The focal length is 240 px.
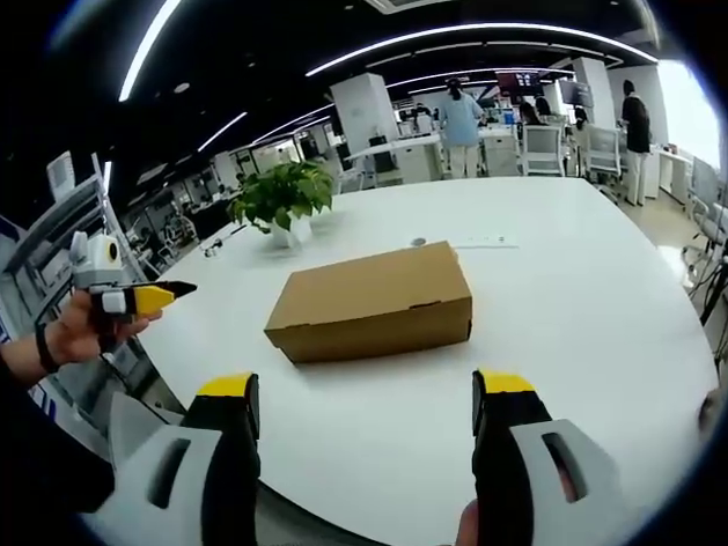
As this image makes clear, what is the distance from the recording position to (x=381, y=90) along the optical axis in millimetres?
4451

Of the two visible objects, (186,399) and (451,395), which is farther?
(186,399)

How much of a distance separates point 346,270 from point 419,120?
5.28 metres

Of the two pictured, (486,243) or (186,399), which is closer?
(186,399)

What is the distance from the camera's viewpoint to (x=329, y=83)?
4415 millimetres

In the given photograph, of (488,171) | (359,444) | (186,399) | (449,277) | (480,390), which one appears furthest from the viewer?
(488,171)

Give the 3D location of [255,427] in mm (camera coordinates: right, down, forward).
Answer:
(-46, 66, 81)

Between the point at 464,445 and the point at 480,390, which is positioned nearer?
the point at 480,390

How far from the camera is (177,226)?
179.88 inches

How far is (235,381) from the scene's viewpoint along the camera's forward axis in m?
0.10

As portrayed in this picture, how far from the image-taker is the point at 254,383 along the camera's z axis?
100mm

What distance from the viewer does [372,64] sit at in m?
3.76

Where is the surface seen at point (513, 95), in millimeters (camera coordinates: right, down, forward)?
(1730, -2047, 1854)

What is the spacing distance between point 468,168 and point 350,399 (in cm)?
282.7

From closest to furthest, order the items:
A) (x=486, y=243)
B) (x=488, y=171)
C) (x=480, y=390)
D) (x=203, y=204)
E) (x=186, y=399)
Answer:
(x=480, y=390) → (x=186, y=399) → (x=486, y=243) → (x=488, y=171) → (x=203, y=204)

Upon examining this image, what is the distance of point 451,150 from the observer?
94.30 inches

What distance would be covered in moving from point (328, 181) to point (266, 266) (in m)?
0.37

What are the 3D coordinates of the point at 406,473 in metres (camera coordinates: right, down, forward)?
(0.047, 0.221, 0.198)

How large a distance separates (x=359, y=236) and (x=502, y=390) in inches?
27.25

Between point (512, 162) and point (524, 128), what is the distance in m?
0.71

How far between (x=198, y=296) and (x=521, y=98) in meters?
3.40

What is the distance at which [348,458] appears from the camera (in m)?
0.23

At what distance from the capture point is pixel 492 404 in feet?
0.22
